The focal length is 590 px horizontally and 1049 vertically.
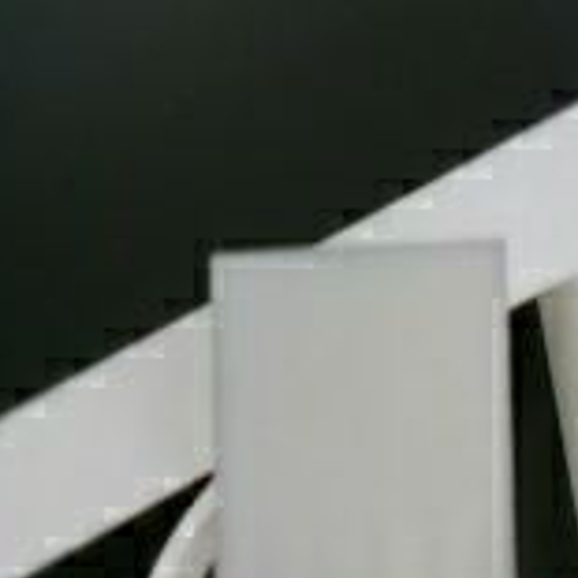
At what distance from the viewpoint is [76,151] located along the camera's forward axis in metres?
0.169

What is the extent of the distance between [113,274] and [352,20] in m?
0.077

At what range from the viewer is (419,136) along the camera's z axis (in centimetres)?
16.2

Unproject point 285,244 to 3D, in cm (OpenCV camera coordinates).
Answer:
(-0.1, -0.7, 16.4)

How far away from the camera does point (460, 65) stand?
16.2cm

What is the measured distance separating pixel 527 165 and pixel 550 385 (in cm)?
4.4

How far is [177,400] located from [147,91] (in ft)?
0.191

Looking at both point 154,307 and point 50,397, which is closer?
point 50,397

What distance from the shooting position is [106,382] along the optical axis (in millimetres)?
135

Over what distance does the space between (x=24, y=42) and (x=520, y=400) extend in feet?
0.487

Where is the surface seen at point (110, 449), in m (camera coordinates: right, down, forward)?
(-0.040, 0.020, 0.134)

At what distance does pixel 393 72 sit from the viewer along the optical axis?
0.163 meters

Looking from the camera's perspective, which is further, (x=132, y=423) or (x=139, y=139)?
(x=139, y=139)

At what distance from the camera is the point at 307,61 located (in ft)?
0.540

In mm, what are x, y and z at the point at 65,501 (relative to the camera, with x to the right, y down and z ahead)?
(-50, 27, 135)

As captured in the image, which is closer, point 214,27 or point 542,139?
point 542,139

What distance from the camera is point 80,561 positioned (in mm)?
165

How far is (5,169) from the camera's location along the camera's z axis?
0.170m

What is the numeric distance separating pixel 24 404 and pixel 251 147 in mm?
75

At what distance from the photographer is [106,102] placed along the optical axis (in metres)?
0.168
